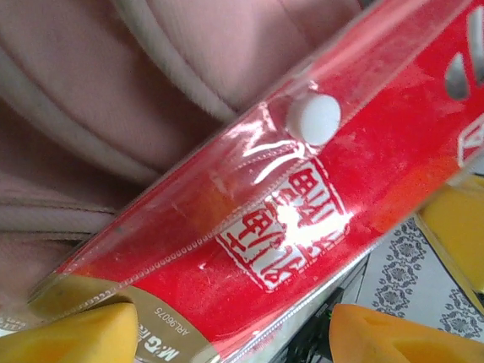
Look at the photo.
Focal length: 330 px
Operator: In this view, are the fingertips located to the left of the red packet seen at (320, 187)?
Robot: Yes
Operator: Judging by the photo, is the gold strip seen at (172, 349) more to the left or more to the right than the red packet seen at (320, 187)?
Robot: left
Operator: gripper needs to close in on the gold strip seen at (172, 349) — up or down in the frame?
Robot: down
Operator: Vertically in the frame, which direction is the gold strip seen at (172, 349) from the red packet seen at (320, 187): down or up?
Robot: down
